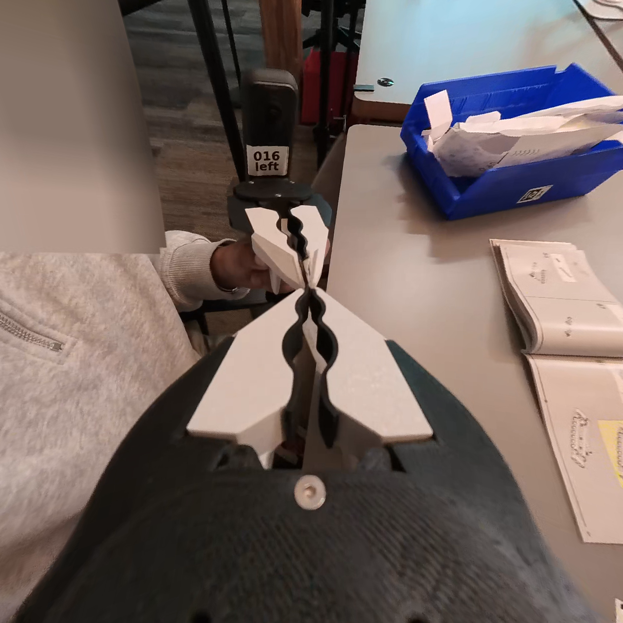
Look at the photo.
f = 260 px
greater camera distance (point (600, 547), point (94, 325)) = point (600, 547)
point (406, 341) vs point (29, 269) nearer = point (29, 269)
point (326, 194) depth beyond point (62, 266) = 52 cm
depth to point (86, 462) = 18 cm
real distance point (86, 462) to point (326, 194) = 72 cm
